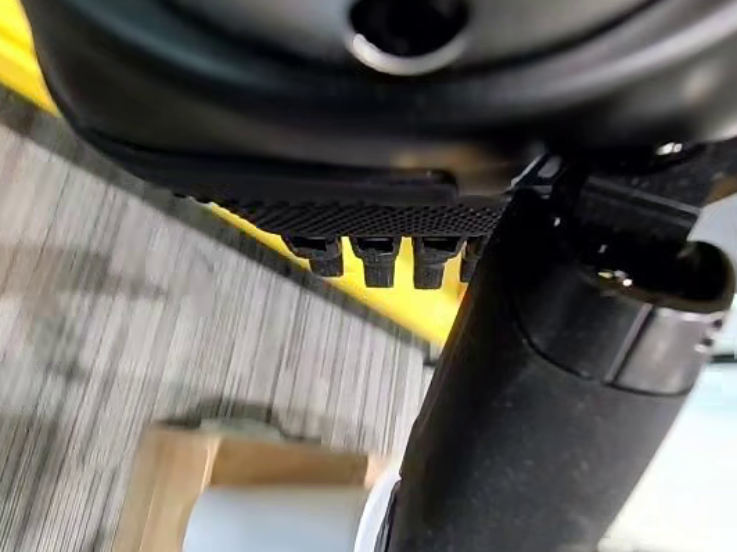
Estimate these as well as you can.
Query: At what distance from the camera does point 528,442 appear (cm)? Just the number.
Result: 6.2
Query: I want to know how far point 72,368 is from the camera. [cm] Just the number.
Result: 55.9
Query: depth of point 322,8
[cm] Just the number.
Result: 4.4
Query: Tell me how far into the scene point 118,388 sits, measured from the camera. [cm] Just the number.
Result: 59.0
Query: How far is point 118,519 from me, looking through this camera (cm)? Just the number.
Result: 56.7
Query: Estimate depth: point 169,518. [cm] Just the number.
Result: 51.4
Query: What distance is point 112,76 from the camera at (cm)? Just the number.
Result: 5.2
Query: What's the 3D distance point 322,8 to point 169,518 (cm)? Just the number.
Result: 61.6
